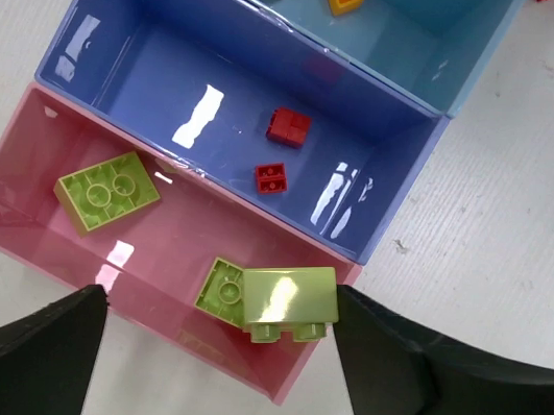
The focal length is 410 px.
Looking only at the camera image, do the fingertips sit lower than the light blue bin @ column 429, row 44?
Yes.
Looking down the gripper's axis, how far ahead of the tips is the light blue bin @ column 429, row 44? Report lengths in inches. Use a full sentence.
The along-axis distance from the fingertips to the light blue bin @ column 429, row 44 works out to 6 inches.
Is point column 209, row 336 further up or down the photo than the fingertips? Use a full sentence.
Point column 209, row 336 is further down in the photo.
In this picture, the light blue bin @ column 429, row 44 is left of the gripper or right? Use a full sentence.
Measured against the claw, the light blue bin @ column 429, row 44 lies right.
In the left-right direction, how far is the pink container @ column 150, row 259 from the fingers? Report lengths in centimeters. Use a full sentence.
The off-center distance of the pink container @ column 150, row 259 from the gripper centerline is 4 centimeters left.
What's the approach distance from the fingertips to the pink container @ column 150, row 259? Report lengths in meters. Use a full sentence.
Depth-wise, along the approach, the pink container @ column 150, row 259 lies in front of the fingers by 0.07 meters.
